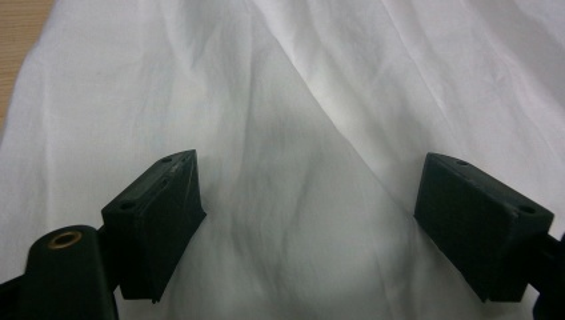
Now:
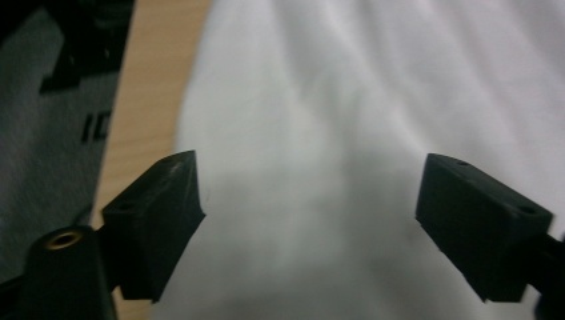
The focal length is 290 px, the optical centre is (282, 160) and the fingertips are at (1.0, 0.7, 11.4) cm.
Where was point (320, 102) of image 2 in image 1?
[220, 62]
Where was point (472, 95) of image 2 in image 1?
[399, 55]
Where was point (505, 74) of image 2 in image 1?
[433, 28]
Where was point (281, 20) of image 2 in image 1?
out of view
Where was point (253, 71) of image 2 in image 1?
[139, 26]
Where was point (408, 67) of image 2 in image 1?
[328, 21]
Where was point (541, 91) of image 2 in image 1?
[471, 47]
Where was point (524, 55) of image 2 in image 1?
[454, 7]
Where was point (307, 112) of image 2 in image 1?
[203, 77]
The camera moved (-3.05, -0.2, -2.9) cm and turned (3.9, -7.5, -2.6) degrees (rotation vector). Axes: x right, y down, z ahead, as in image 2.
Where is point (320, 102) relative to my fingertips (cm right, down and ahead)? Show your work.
In image 1: (220, 62)
Lens distortion: small
Corrected for the turn = (220, 62) rotated by (-3.9, 7.5, 2.6) degrees = (264, 83)
Shift in x = 264 - 320 = -56 px
Pixels from centre = 264 - 282 = -18 px
Depth = (focal length * move right - pixels from centre * move ahead) / shift = (290 * (-3.05) - (-18) * (-2.9)) / (-56) = (-884.5 - 52.2) / (-56) = -936.7 / (-56) = 16.7 cm
Right of the camera = (x - centre x) * depth / focal length = (320 - 282) * 16.7 / 290 = 2.2 cm
Down from the camera = (y - centre y) * depth / focal length = (102 - 160) * 16.7 / 290 = -3.3 cm
Offset = (right, down, depth) - fingertips = (2.2, -3.3, 16.7) - (1.0, 0.7, 11.4) = (1.2, -4.0, 5.3) cm
Between the fingers? no
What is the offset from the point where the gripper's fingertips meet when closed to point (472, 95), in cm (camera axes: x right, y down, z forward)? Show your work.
In image 1: (399, 55)
Lens distortion: small
Corrected for the turn = (399, 55) rotated by (-3.9, 7.5, 2.6) degrees = (447, 77)
Shift in x = 447 - 472 = -25 px
Pixels from centre = 447 - 282 = 165 px
Depth = (focal length * move right - pixels from centre * move ahead) / shift = (290 * (-3.05) - 165 * (-2.9)) / (-25) = (-884.5 - (-478.5)) / (-25) = -406 / (-25) = 16.2 cm
Right of the camera = (x - centre x) * depth / focal length = (472 - 282) * 16.2 / 290 = 10.6 cm
Down from the camera = (y - centre y) * depth / focal length = (95 - 160) * 16.2 / 290 = -3.6 cm
Offset = (right, down, depth) - fingertips = (10.6, -3.6, 16.2) - (1.0, 0.7, 11.4) = (9.6, -4.3, 4.8) cm
Between the fingers? no
